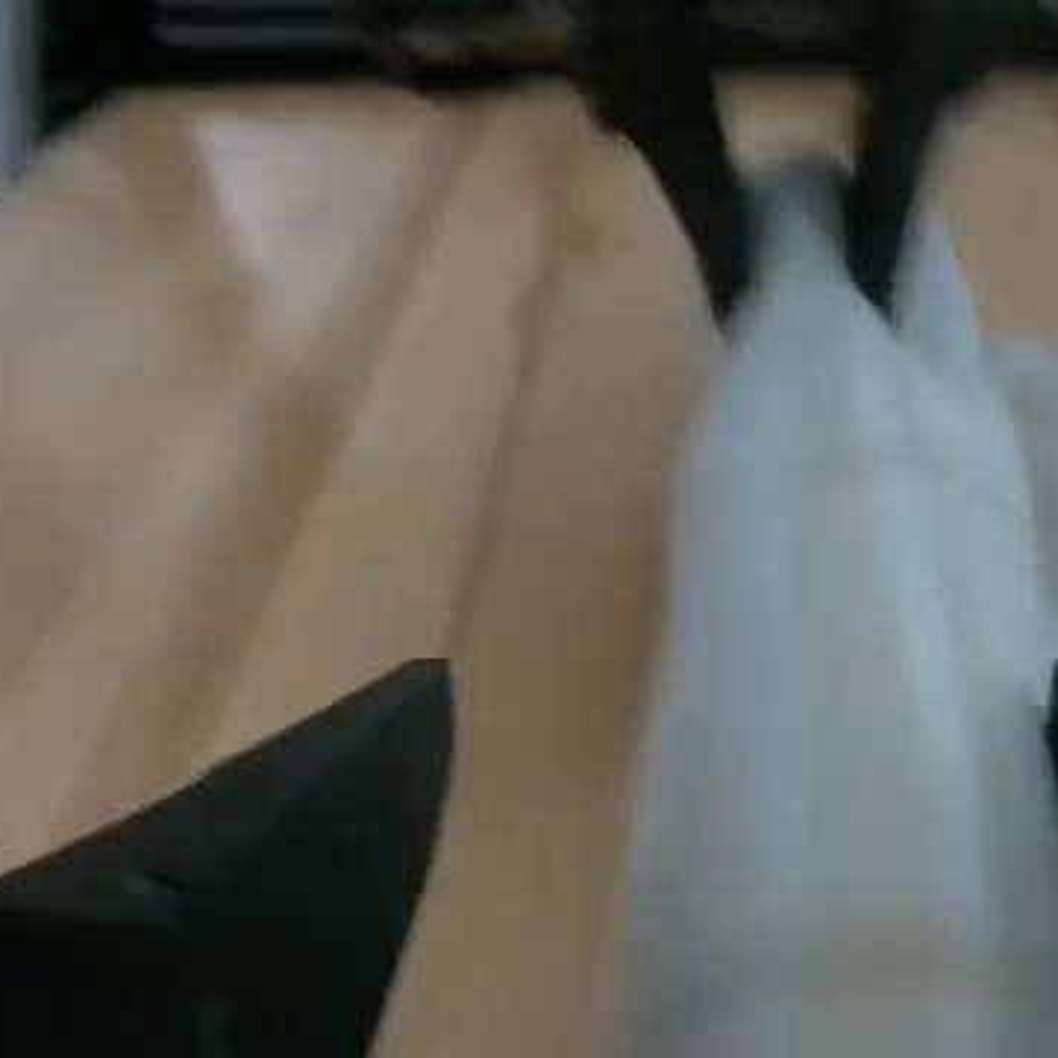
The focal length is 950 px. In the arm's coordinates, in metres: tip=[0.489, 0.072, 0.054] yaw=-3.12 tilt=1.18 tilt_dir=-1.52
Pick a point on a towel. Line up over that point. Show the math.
Towel: pixel (868, 592)
Going straight down, the gripper lands at: (759, 724)
Gap right in the picture ≈ 0.015 m
Gap up in the picture ≈ 0.018 m
Picture right, in the arm's axes = (cos(yaw), sin(yaw)) = (cos(-3.12), sin(-3.12)) = (-1.000, -0.022)
Picture up, in the arm's axes = (-sin(yaw), cos(yaw)) = (0.022, -1.000)
Move = gap right × picture right + gap up × picture up = 0.015 × (-1.000, -0.022) + 0.018 × (0.022, -1.000) = (-0.015, -0.018) m
Goal = tip + move = (0.489, 0.072) + (-0.015, -0.018) = (0.474, 0.054) m
Distance to move = √((-0.015)² + (-0.018)²) = 0.023 m
Lined up to begin with (within 0.02 m)? 0.023 ≥ 0.02, so no
